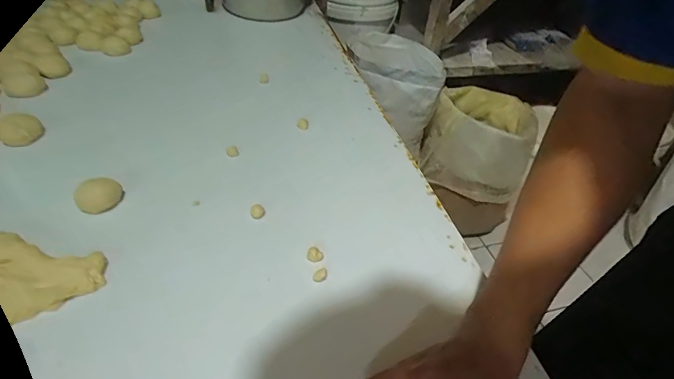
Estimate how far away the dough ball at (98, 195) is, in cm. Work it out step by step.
Edge pixels: (73, 195), (123, 195)
Actual span ≈ 6.2 cm
Span in pixels = 123 - 73 = 50 px
Focal length ≈ 410 px
Depth = focal length * actual span / span in pixels = 410 * 6.2 / 50 = 50.8 cm
